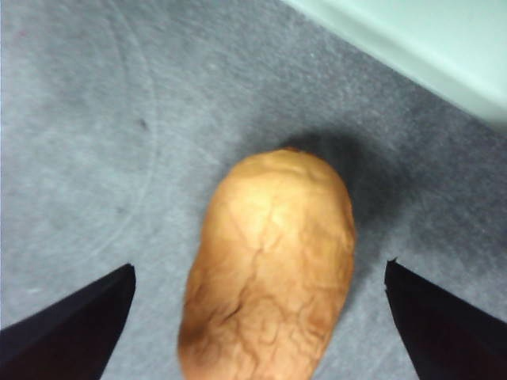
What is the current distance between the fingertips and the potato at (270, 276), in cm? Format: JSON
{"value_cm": 1.9}

